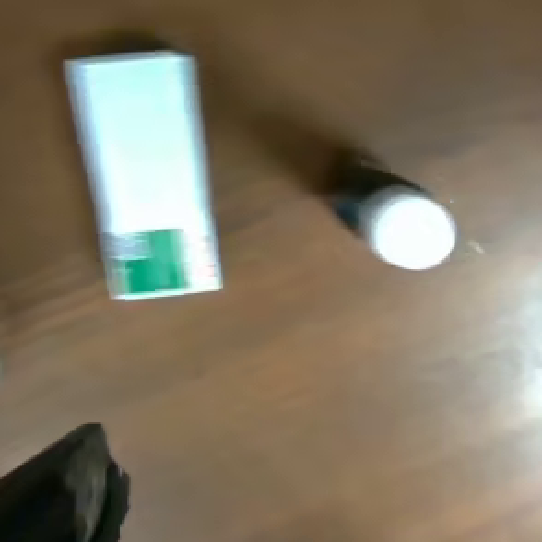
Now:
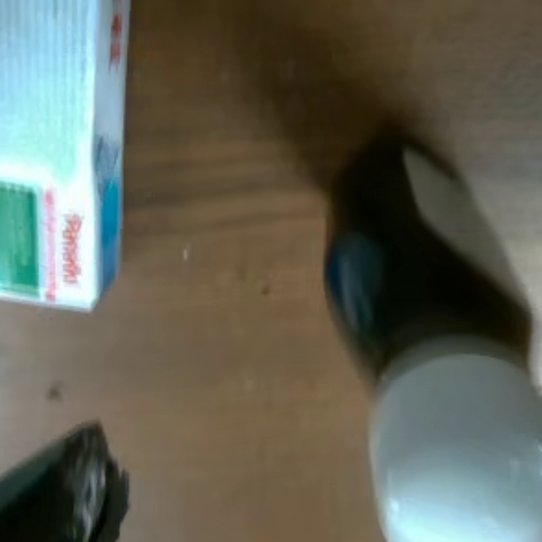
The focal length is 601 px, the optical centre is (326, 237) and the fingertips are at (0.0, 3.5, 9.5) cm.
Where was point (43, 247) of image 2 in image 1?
[185, 260]
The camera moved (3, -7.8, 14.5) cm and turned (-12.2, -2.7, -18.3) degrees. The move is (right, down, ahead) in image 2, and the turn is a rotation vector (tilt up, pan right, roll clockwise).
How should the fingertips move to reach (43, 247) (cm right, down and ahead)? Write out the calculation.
Same point in image 1: (185, 260)
Lens distortion: small
Without the rotation = (185, 260) rotated by (12.2, 2.7, 18.3) degrees = (232, 92)
Parallax in x = 232 - 43 = 189 px
Pixels from centre = 232 - 326 = -94 px
Depth = (focal length · move right - pixels from centre · move ahead) / parallax = (601 · 3 - (-94) · 14.5) / 189 = (1803 - (-1363)) / 189 = 3166 / 189 = 16.8 cm
Right of the camera = (x - centre x) · depth / focal length = (43 - 326) · 16.8 / 601 = -7.9 cm
Down from the camera = (y - centre y) · depth / focal length = (247 - 237) · 16.8 / 601 = 0.3 cm
From the fingertips = (right, down, depth) - fingertips = (-7.9, 0.3, 16.8) - (0.0, 3.5, 9.5) = (-7.9, -3.2, 7.3) cm
Is that point where the fingertips would close? no
